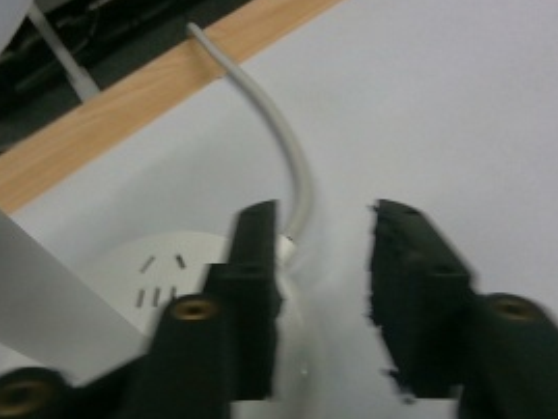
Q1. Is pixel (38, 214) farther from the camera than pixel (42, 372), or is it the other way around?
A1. pixel (38, 214)

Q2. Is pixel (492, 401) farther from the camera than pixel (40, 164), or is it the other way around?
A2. pixel (40, 164)

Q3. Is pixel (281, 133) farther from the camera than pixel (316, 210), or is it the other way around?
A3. pixel (281, 133)

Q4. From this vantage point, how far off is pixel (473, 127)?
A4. 22 cm

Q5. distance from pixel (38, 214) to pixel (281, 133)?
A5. 14 cm

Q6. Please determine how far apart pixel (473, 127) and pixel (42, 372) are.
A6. 21 cm

